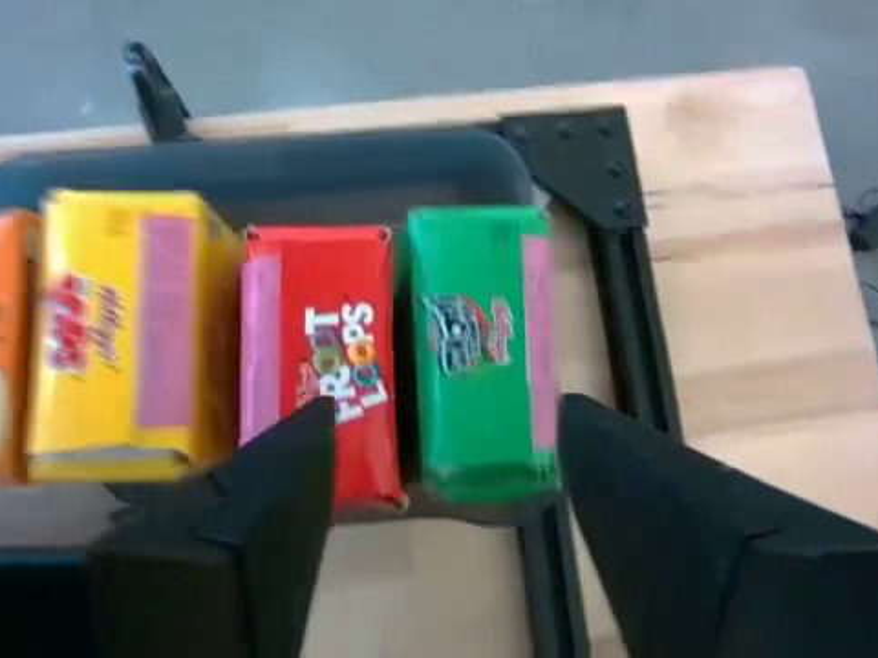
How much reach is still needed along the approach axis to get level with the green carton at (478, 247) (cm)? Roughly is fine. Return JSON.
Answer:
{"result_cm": 6}
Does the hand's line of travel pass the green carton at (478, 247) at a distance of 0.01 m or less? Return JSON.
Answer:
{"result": false}
